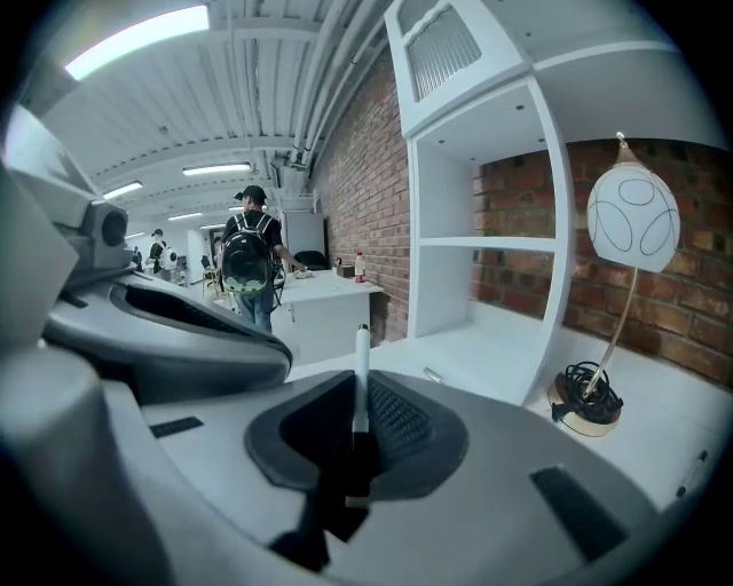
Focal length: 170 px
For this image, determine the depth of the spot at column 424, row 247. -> The spot at column 424, row 247 appears at a camera distance of 36.9 cm.
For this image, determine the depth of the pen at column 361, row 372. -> The pen at column 361, row 372 appears at a camera distance of 11.1 cm.
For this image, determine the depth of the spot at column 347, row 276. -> The spot at column 347, row 276 appears at a camera distance of 144.5 cm.
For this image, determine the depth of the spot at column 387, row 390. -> The spot at column 387, row 390 appears at a camera distance of 8.1 cm.
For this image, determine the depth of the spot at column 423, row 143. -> The spot at column 423, row 143 appears at a camera distance of 31.4 cm.
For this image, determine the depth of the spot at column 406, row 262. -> The spot at column 406, row 262 appears at a camera distance of 89.2 cm.
